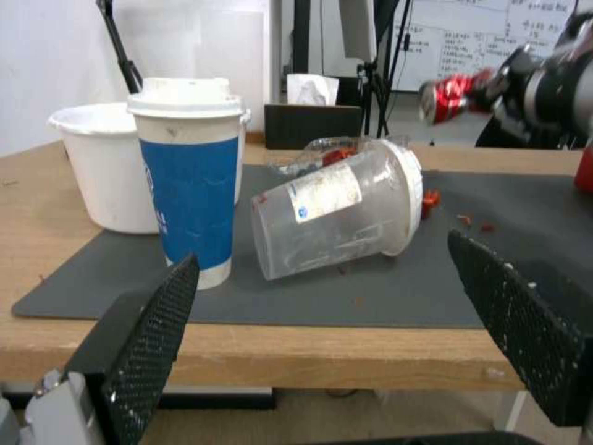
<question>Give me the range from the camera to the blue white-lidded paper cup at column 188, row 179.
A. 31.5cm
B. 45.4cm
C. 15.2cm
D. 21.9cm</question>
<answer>D</answer>
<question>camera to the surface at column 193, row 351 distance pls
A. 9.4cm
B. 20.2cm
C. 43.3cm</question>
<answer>B</answer>
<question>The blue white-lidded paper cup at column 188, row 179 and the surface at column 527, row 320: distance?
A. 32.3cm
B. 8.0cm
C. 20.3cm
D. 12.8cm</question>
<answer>C</answer>
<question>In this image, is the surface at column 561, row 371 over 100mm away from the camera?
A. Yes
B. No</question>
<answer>B</answer>
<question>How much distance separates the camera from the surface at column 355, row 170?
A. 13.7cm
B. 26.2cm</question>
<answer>B</answer>
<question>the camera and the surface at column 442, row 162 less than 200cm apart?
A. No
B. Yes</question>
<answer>B</answer>
